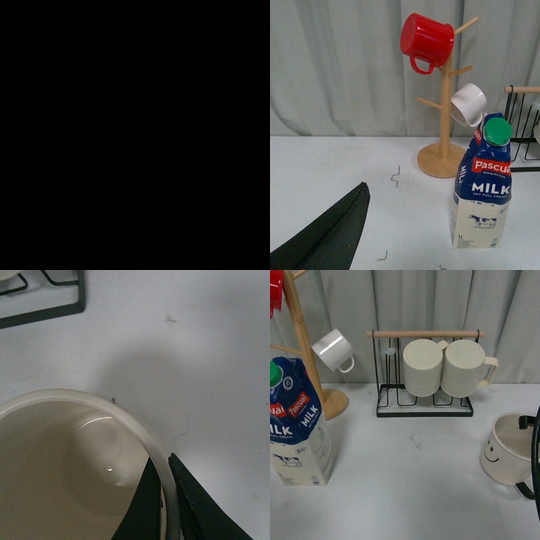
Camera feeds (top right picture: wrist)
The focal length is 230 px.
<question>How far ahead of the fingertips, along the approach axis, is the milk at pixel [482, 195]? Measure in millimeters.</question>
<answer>~124 mm</answer>
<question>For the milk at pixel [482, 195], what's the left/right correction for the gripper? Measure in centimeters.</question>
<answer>Right by 4.8 cm</answer>
